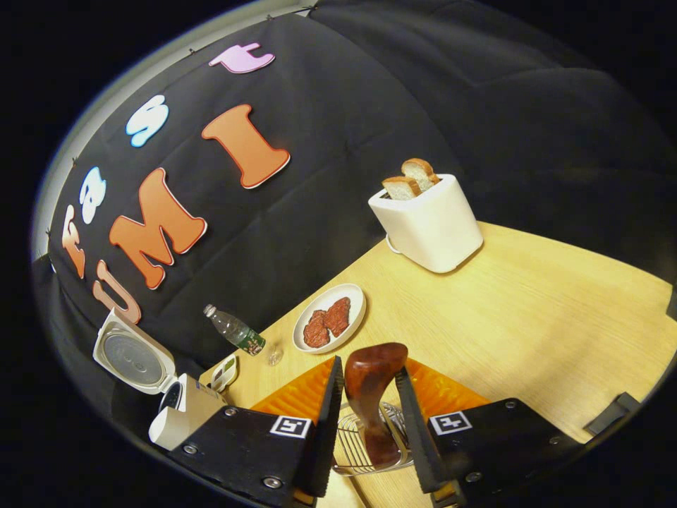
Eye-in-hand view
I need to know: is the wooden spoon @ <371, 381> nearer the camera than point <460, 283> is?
yes
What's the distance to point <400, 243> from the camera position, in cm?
It's roughly 43.2cm from the lens.
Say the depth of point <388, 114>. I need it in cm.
Somewhere near 57.9cm.
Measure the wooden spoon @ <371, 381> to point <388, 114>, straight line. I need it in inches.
About 30.1in.
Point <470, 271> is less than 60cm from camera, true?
yes
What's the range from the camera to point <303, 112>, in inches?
The camera is 21.3in from point <303, 112>.
